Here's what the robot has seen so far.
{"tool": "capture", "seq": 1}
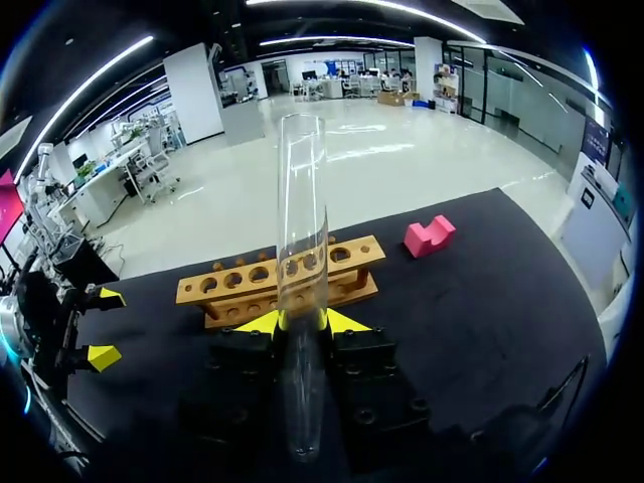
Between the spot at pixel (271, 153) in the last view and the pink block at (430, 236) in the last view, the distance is 2.90 m.
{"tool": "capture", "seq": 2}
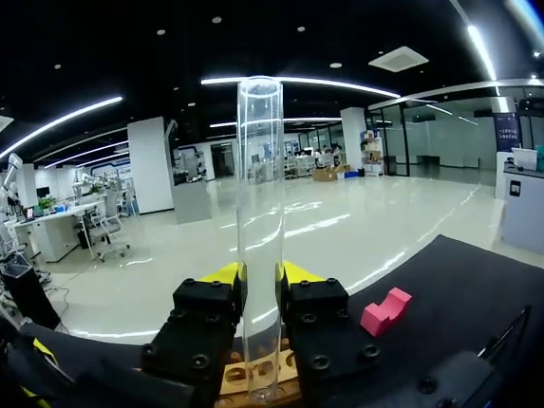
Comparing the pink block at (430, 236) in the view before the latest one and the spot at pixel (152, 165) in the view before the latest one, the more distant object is the spot at pixel (152, 165) in the view before the latest one.
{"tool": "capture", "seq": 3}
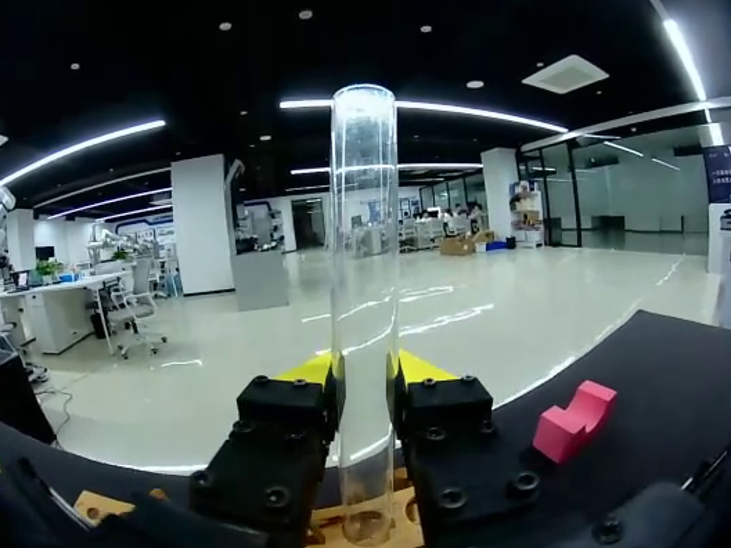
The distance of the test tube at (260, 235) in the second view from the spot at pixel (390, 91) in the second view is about 6.27 m.
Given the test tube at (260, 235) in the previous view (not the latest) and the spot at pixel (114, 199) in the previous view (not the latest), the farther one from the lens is the spot at pixel (114, 199) in the previous view (not the latest).
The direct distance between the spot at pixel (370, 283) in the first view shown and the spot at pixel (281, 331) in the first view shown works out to 0.20 m.
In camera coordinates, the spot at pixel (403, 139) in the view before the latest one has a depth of 4.81 m.
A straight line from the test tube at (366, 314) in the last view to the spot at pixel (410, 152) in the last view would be 5.86 m long.
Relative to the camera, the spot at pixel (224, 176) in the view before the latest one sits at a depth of 6.24 m.
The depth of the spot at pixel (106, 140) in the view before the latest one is 4.55 m.
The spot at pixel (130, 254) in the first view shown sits 1.58 m from the camera.
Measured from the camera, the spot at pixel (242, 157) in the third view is 5.00 m away.
